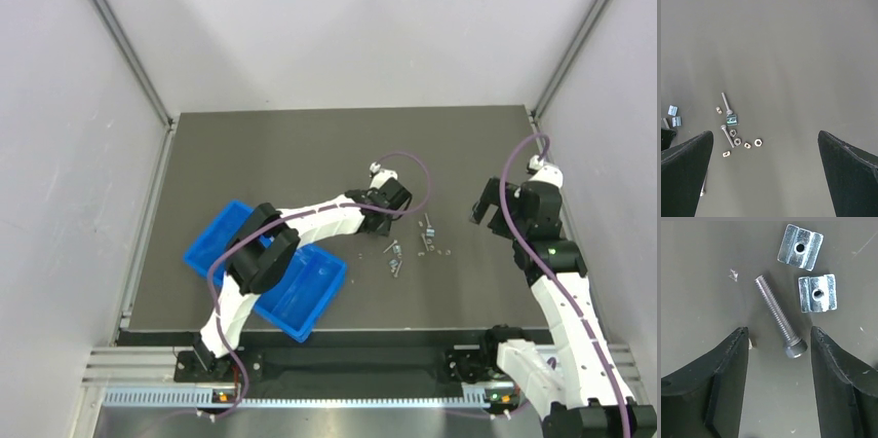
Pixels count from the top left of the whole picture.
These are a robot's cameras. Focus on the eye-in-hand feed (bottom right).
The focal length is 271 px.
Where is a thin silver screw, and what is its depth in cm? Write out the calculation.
Location: (775, 309)
Edges: (764, 275), (799, 356)
Span in the image = sqrt((799 - 764)^2 + (356 - 275)^2) = 88 px
Real span: about 5.1 cm
Depth = focal length * real span / span in the image = 271 * 5.1 / 88 = 15.7 cm
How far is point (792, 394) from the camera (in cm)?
16.6
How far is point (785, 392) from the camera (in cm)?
16.6
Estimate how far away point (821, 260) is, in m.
0.145
